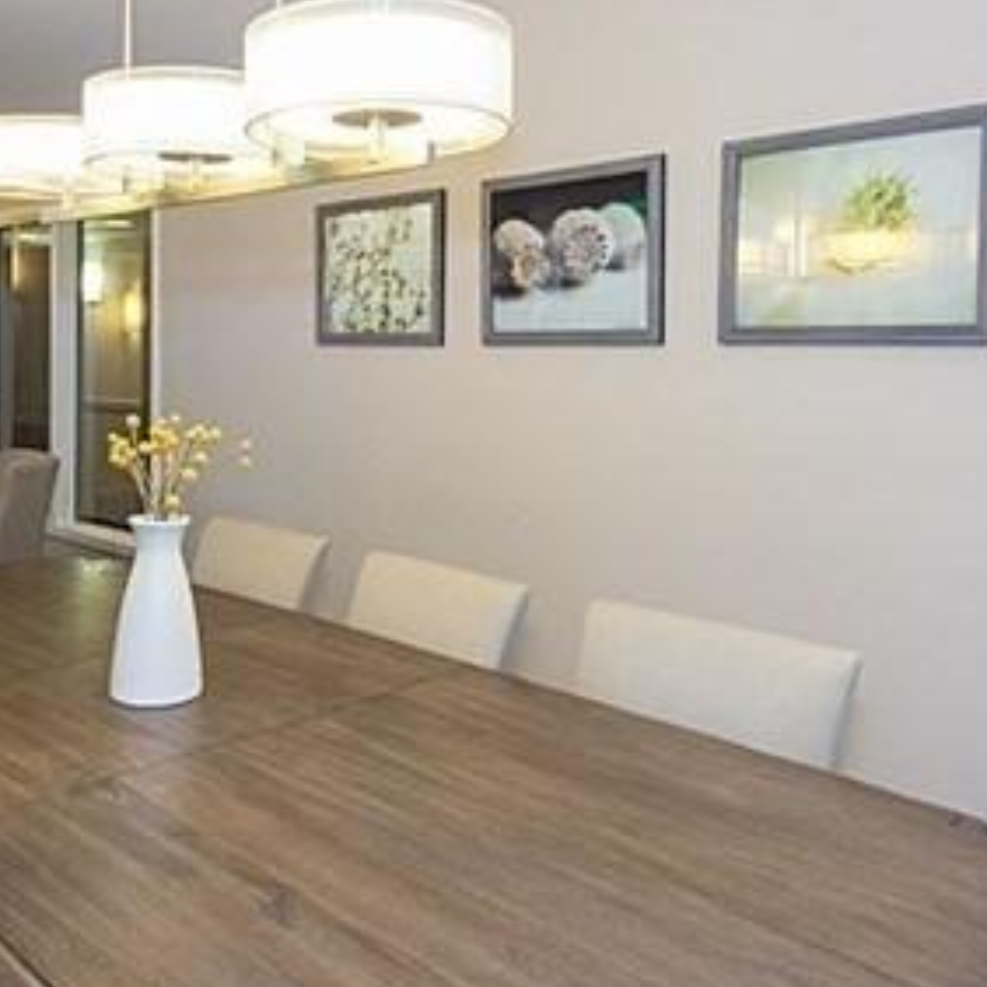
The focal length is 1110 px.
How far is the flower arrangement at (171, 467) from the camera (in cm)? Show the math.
Edge pixels: (107, 460), (252, 460)
Actual size ≈ 25.5 cm
Apparent size = 252 − 107 = 145 px
Distance from the camera = focal length × actual size ÷ apparent size = 1110 × 25.5 ÷ 145 = 195.2 cm
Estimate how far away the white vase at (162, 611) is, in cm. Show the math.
Edge pixels: (161, 516), (154, 710)
Actual size ≈ 32.2 cm
Apparent size = √((161 − 154)² + (710 − 516)²) = 194 px
Distance from the camera = focal length × actual size ÷ apparent size = 1110 × 32.2 ÷ 194 = 184.2 cm
